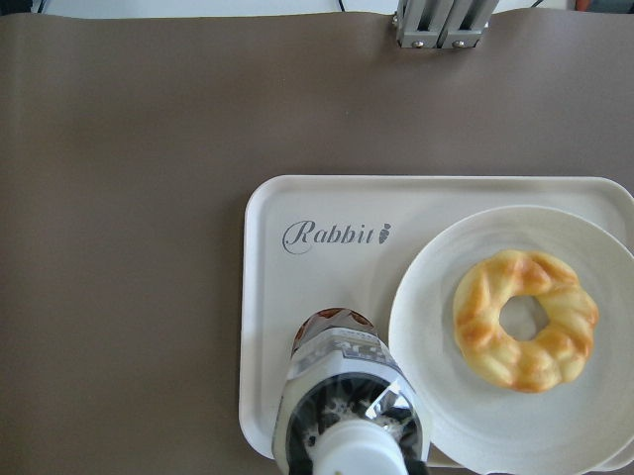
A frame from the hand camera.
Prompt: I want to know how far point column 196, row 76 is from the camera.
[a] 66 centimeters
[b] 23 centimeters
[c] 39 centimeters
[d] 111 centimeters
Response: c

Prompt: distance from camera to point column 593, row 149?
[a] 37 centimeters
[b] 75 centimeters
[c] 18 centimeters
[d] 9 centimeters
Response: a

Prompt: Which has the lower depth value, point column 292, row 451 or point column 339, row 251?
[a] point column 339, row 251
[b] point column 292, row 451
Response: b

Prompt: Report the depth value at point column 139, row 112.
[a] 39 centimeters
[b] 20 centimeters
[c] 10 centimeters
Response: a

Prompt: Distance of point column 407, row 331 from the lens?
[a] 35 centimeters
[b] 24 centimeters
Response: a

